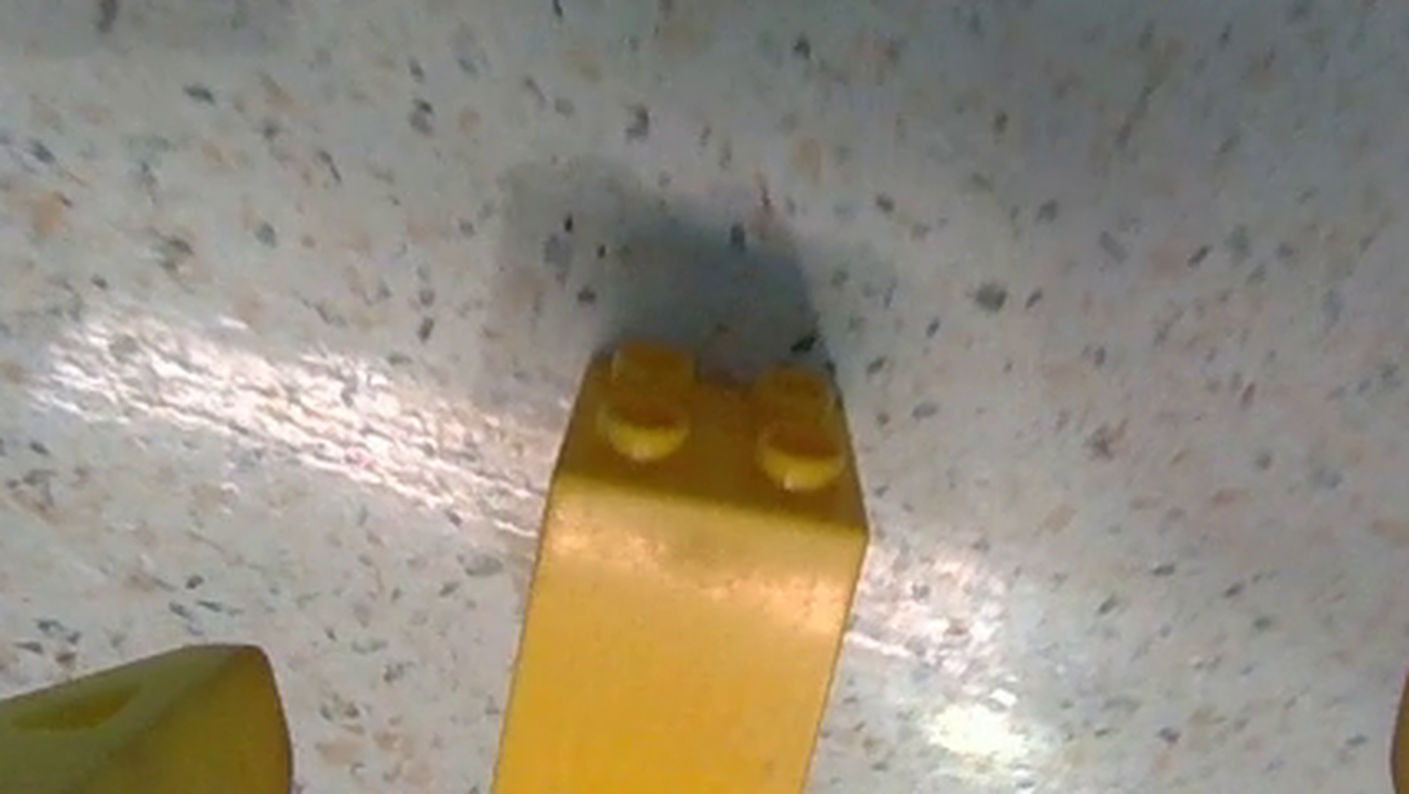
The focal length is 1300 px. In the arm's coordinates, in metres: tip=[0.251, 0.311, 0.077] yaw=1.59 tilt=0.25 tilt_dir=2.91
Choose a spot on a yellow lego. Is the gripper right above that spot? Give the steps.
Yellow lego: pixel (702, 540)
Where the gripper would land: (816, 506)
Gap right in the image ≈ -0.012 m
Gap up in the image ≈ -0.002 m
Image right, in the arm's axes = (cos(yaw), sin(yaw)) = (cos(1.59), sin(1.59)) = (-0.019, 1.000)
Image up, in the arm's axes = (-sin(yaw), cos(yaw)) = (-1.000, -0.019)
Move = gap right · image right + gap up · image up = -0.012 · (-0.019, 1.000) + (-0.002) · (-1.000, -0.019) = (0.002, -0.012) m
New position = tip + move = (0.251, 0.311) + (0.002, -0.012) = (0.253, 0.299) m
Distance to move = √(0.002² + (-0.012)²) = 0.012 m
Lined up (within 0.02 m)? 0.012 < 0.02, so yes
